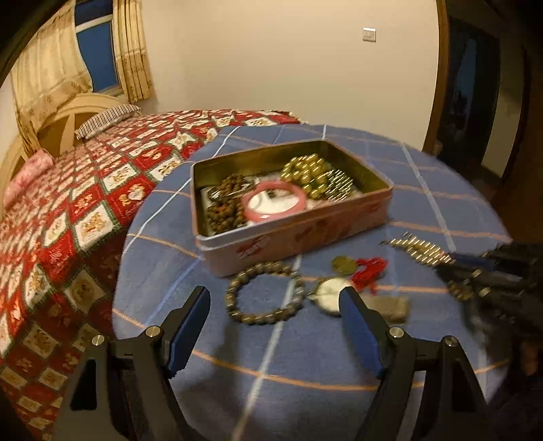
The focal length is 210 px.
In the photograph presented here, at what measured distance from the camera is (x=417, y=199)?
0.244 m

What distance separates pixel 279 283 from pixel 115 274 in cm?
31.8

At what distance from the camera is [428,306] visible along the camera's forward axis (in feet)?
0.451

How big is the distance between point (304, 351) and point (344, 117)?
1.450 metres

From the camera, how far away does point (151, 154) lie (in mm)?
391

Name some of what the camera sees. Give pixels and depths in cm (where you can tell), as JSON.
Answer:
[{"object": "tin", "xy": [305, 234], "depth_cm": 17.7}, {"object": "grey bead bracelet", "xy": [265, 293]}, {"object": "dark doorway", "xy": [482, 85]}, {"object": "red tassel", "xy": [368, 268], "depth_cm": 16.5}, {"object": "red patchwork quilt", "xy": [68, 217]}, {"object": "wristwatch", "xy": [331, 293], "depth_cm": 14.7}]

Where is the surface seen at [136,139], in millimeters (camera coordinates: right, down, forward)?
(-513, -354, 598)

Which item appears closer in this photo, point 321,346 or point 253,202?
point 321,346

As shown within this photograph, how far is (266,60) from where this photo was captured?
117.4cm

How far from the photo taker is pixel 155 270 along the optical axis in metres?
0.170

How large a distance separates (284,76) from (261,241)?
156.0 cm

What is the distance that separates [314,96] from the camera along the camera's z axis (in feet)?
3.955

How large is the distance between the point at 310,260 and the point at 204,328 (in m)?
0.107

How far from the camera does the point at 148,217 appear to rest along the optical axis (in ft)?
0.752

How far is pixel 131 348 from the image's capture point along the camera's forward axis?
2.43 inches

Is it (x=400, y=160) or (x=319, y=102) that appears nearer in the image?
(x=400, y=160)

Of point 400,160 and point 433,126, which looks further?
point 433,126

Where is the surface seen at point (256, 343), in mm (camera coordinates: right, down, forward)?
(-11, 74, 127)
